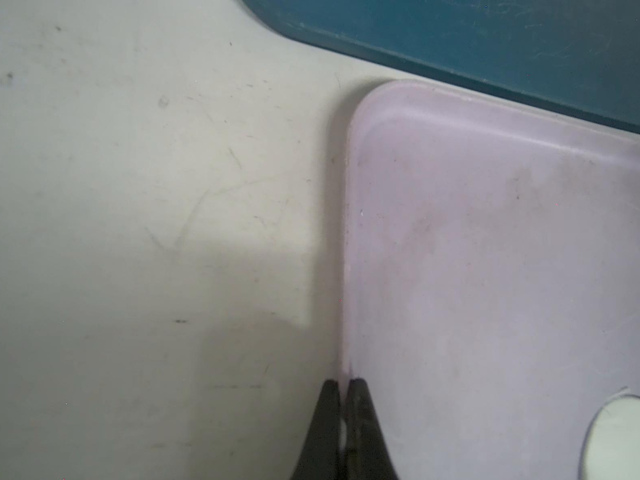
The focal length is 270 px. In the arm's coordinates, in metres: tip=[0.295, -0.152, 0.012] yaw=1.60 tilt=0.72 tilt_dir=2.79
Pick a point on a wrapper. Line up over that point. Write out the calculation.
Wrapper: pixel (636, 445)
Spot straight below the gripper: (338, 389)
Error right in the image ≈ 0.141 m
Error up in the image ≈ -0.035 m
Image right, in the arm's axes = (cos(yaw), sin(yaw)) = (cos(1.60), sin(1.60)) = (-0.029, 1.000)
Image up, in the arm's axes = (-sin(yaw), cos(yaw)) = (-1.000, -0.029)
Move = error right * image right + error up * image up = 0.141 * (-0.029, 1.000) + (-0.035) * (-1.000, -0.029) = (0.031, 0.142) m
Target = tip + move = (0.295, -0.152) + (0.031, 0.142) = (0.326, -0.010) m
Distance to move = sqrt(0.031^2 + 0.142^2) = 0.145 m
Already lined up (within 0.02 m)? 0.145 >= 0.02, so no
